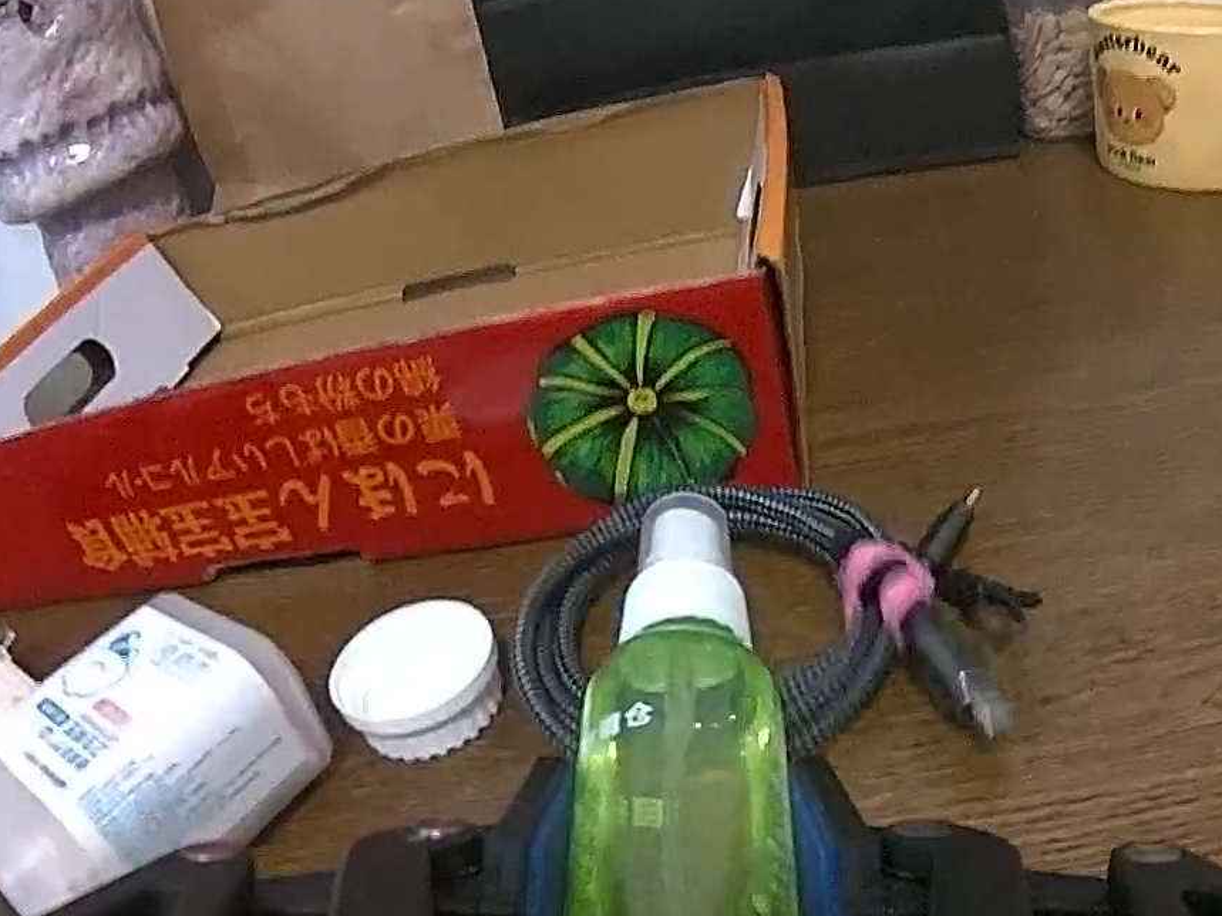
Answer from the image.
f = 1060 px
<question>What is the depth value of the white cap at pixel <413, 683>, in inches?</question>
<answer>9.5 inches</answer>
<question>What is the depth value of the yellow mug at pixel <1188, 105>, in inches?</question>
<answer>15.8 inches</answer>
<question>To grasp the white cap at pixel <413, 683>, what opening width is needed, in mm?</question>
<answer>40 millimetres</answer>
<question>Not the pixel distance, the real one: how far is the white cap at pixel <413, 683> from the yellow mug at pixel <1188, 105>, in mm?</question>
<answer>396 millimetres</answer>
